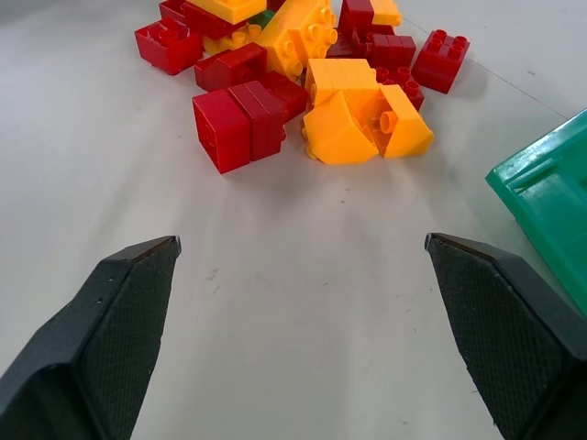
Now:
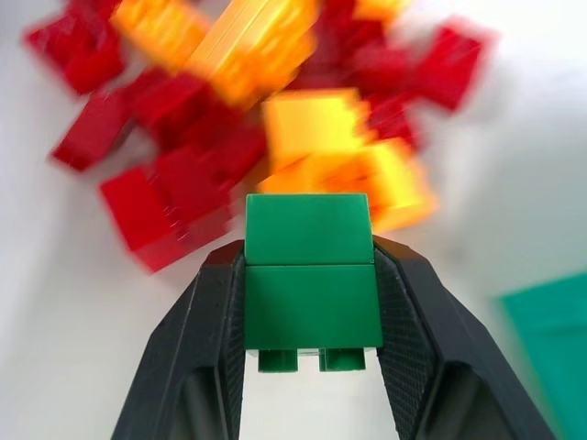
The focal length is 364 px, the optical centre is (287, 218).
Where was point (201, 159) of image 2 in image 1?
[264, 91]
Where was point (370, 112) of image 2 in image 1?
[384, 74]
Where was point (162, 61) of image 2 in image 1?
[231, 48]
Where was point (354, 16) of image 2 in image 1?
[369, 26]
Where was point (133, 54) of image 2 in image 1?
[208, 47]
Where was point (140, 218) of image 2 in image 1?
[222, 118]
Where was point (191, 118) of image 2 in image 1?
[254, 76]
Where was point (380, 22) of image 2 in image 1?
[388, 30]
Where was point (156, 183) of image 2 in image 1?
[233, 100]
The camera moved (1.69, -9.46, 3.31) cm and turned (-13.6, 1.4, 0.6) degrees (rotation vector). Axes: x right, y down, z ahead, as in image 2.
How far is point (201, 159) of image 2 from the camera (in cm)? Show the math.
Match in image 1: (264, 91)
Lens distortion: small
Corrected for the turn = (264, 91) rotated by (13.6, -1.4, -0.6) degrees = (250, -17)
Disparity in y = -17 − 159 = -176 px
Pixels from centre = -17 − 218 = -235 px
Depth = (focal length × move down − pixels from centre × move ahead) / disparity = (364 × (-9.46) − (-235) × 3.31) / (-176) = (-3443.44 − (-777.85)) / (-176) = -2665.59 / (-176) = 15.1 cm
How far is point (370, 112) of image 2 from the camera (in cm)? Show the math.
Match in image 1: (384, 74)
Lens distortion: small
Corrected for the turn = (384, 74) rotated by (13.6, -1.4, -0.6) degrees = (385, -38)
Disparity in y = -38 − 112 = -150 px
Pixels from centre = -38 − 218 = -256 px
Depth = (focal length × move down − pixels from centre × move ahead) / disparity = (364 × (-9.46) − (-256) × 3.31) / (-150) = (-3443.44 − (-847.36)) / (-150) = -2596.08 / (-150) = 17.3 cm
